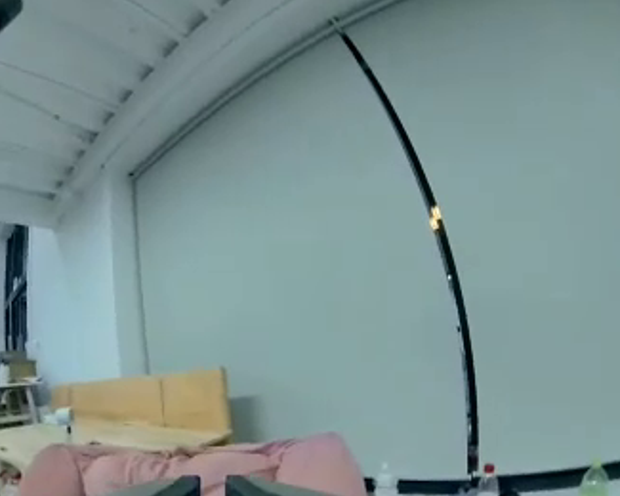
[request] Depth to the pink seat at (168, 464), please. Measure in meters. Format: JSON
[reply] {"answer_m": 0.36}
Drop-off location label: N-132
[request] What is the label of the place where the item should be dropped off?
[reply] N-132
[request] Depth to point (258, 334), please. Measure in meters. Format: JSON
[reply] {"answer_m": 1.27}
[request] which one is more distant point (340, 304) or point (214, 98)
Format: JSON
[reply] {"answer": "point (214, 98)"}
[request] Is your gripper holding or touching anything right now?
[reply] Nothing that can be seen
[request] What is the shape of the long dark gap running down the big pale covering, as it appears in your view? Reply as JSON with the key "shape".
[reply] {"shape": "long, thin curve"}
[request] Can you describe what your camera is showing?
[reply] A room with large pale grey blinds or panels split by a narrow dark gap, with a pink padded piece of furniture, light wooden furniture and a few plastic bottles along the bottom of the view.
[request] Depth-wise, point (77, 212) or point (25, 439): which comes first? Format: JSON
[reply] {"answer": "point (25, 439)"}
